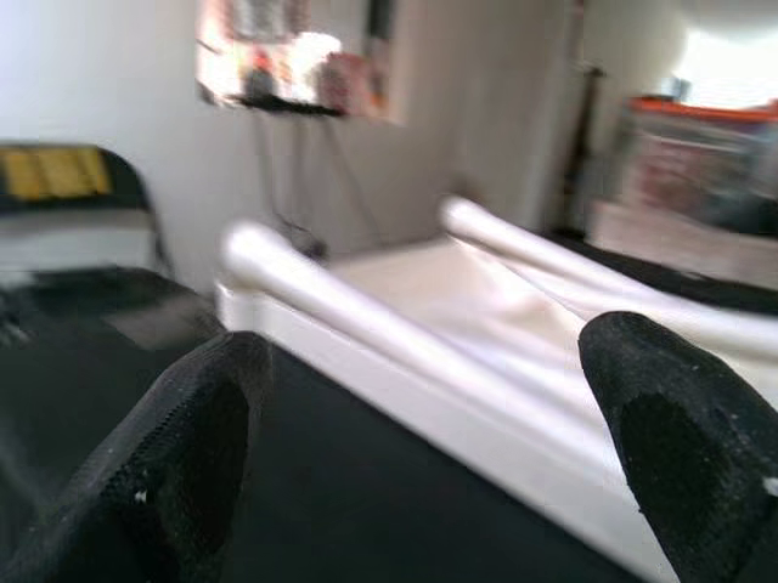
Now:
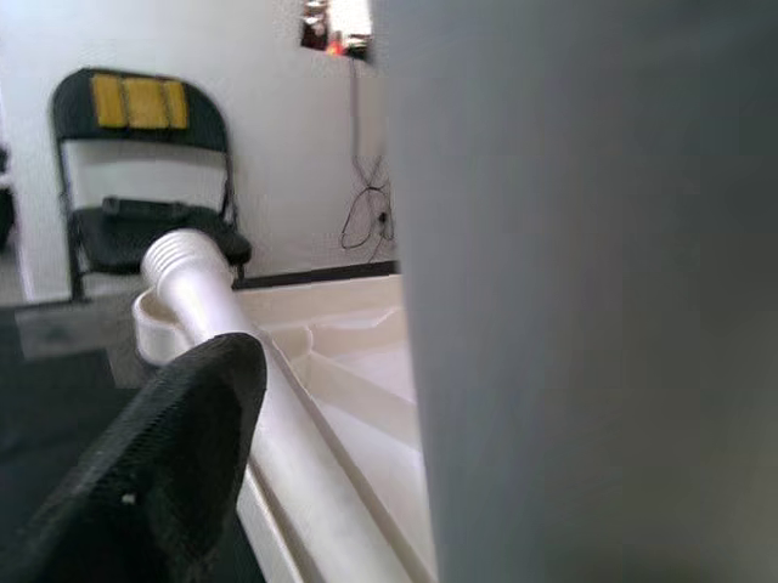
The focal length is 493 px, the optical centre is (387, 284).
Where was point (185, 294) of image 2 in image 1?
[282, 256]
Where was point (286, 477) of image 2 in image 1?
[419, 334]
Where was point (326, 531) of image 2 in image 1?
[460, 351]
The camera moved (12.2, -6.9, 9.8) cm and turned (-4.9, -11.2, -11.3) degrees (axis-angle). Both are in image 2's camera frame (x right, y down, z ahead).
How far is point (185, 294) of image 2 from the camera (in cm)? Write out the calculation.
In image 1: (282, 256)
Lens distortion: small
Without the rotation = (282, 256) rotated by (4.9, 11.2, 11.3) degrees = (390, 204)
Parallax in x = 390 - 185 = 205 px
Pixels from centre = 390 - 387 = 3 px
Depth = (focal length * move right - pixels from centre * move ahead) / parallax = (493 * 12.2 - 3 * 9.8) / 205 = (6014.6 - 29.4) / 205 = 5985.2 / 205 = 29.2 cm
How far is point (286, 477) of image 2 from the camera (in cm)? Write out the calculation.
In image 1: (419, 334)
Lens distortion: small
Without the rotation = (419, 334) rotated by (4.9, 11.2, 11.3) degrees = (511, 308)
Parallax in x = 511 - 286 = 225 px
Pixels from centre = 511 - 387 = 124 px
Depth = (focal length * move right - pixels from centre * move ahead) / parallax = (493 * 12.2 - 124 * 9.8) / 225 = (6014.6 - 1215.2) / 225 = 4799.4 / 225 = 21.3 cm
